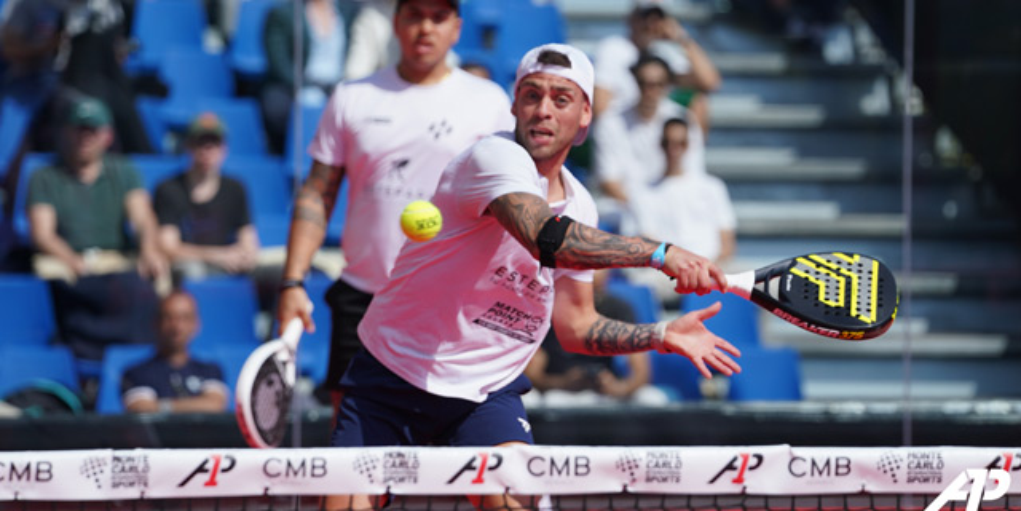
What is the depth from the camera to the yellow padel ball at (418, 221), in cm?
776.6
